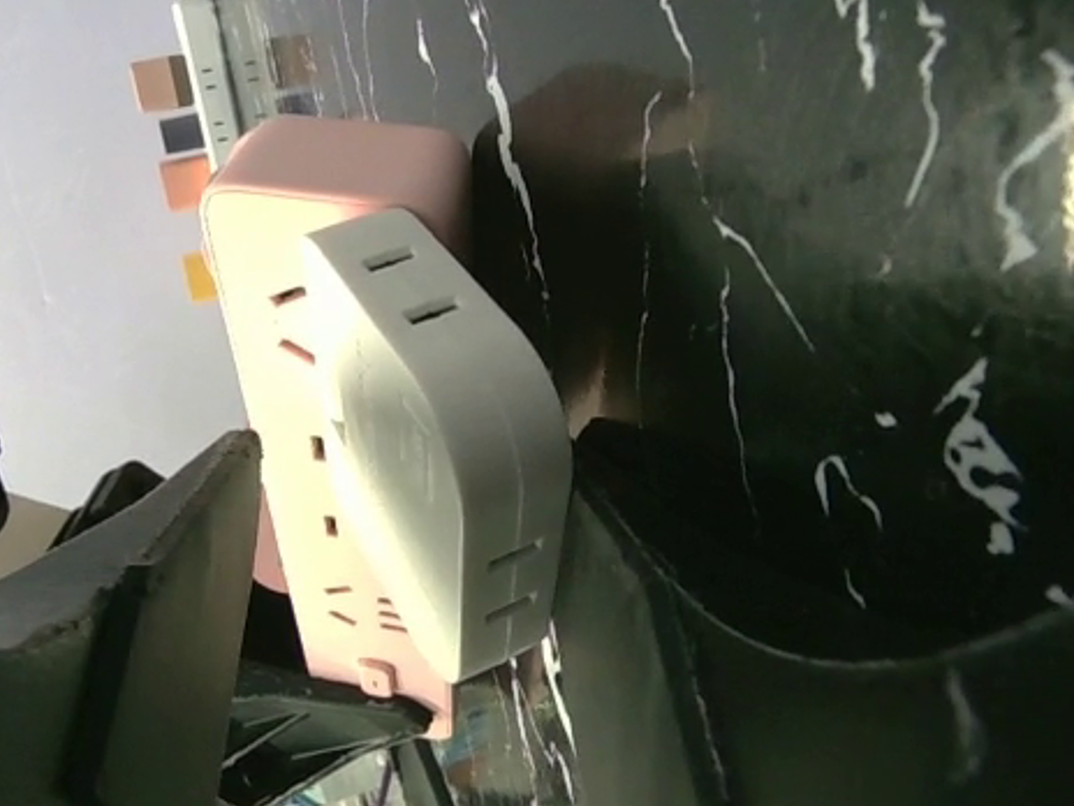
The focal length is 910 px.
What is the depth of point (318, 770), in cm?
28.6
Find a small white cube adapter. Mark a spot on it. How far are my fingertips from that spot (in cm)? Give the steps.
Where the fingertips would meet: pixel (394, 452), depth ≈ 14.9 cm
Small white cube adapter: pixel (450, 441), depth ≈ 10.9 cm
Ahead = object depth - fingertip depth = 10.9 - 14.9 = -4.0 cm
Right of the fingertips ≈ 0.7 cm
Down from the fingertips ≈ -0.7 cm
Distance = sqrt(ahead^2 + right^2 + down^2) = sqrt((-4.0)^2 + 0.7^2 + (-0.7)^2) = 4.1 cm
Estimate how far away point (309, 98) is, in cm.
33.8
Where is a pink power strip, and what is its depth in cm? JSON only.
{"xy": [299, 174], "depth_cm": 15.2}
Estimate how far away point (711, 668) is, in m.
0.064
